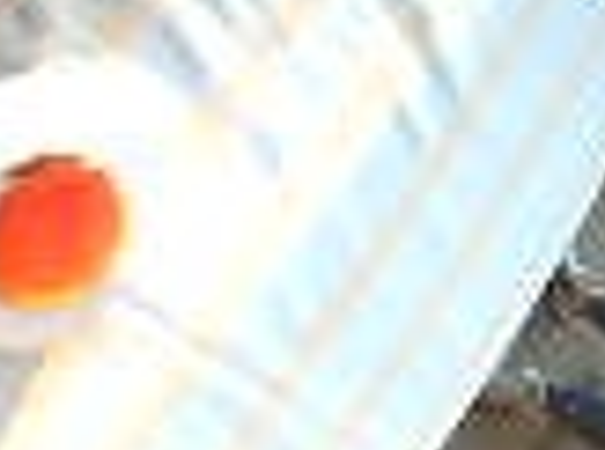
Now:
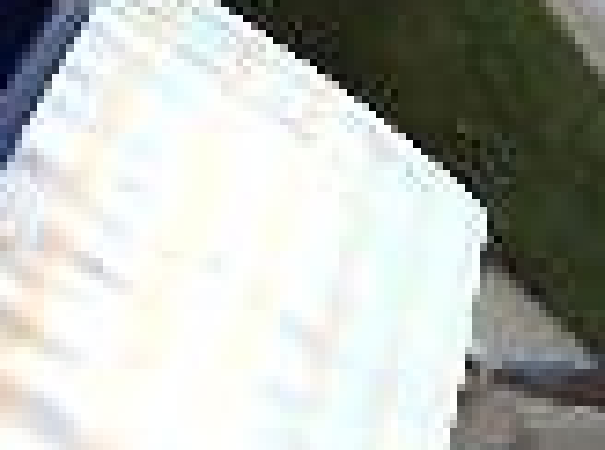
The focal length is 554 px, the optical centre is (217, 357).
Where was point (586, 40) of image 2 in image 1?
out of view
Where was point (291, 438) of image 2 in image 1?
[406, 187]
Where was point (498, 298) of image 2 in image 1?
out of view
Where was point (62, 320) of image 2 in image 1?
out of view
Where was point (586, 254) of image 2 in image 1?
out of view
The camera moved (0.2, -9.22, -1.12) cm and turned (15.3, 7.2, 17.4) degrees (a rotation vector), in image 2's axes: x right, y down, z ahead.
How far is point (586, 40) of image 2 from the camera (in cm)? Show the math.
Match in image 1: out of view, so can't triangulate
Depth ≈ 210.2 cm
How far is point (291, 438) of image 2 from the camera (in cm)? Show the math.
Match in image 1: (406, 187)
Lens distortion: too large to triangulate
Depth ≈ 36.3 cm
